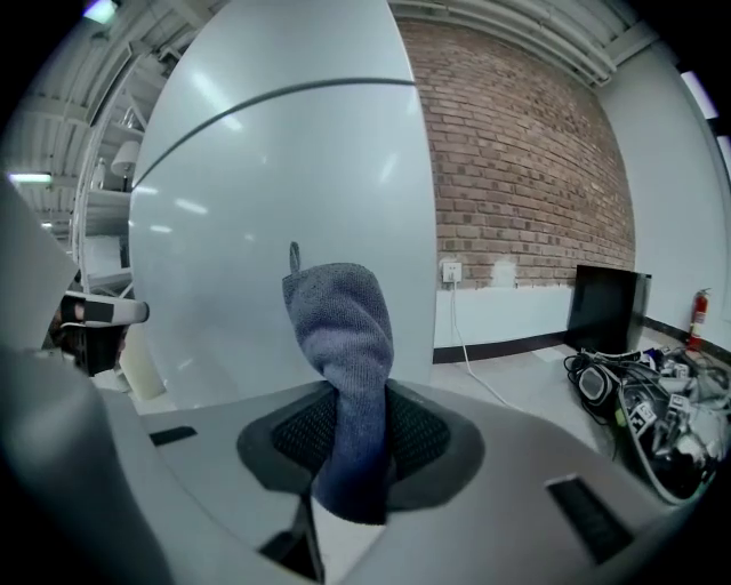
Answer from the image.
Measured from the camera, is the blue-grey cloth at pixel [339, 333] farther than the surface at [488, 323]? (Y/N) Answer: N
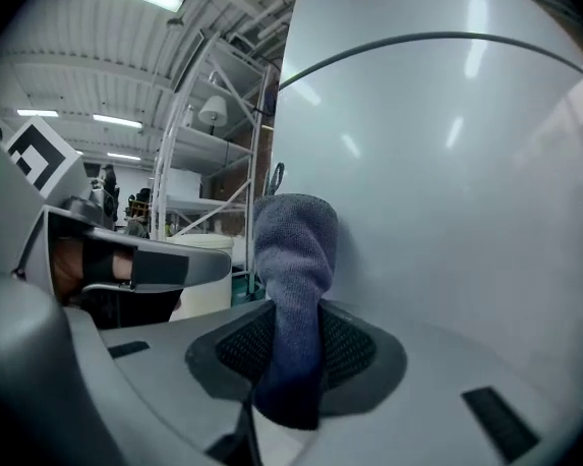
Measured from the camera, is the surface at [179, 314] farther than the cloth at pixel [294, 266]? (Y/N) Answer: Y
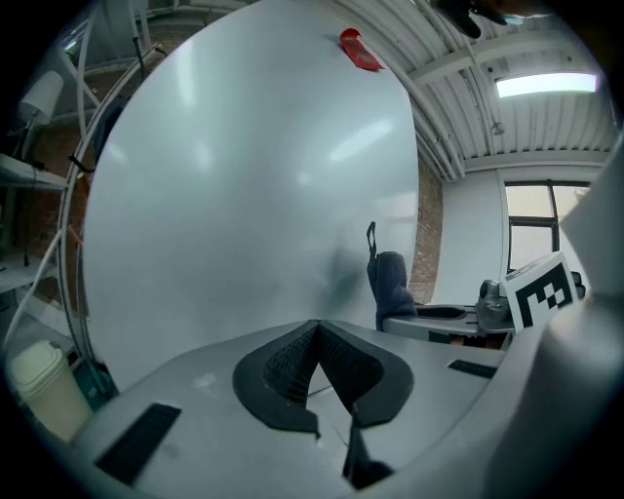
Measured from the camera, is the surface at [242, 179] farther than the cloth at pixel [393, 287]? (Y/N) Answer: N
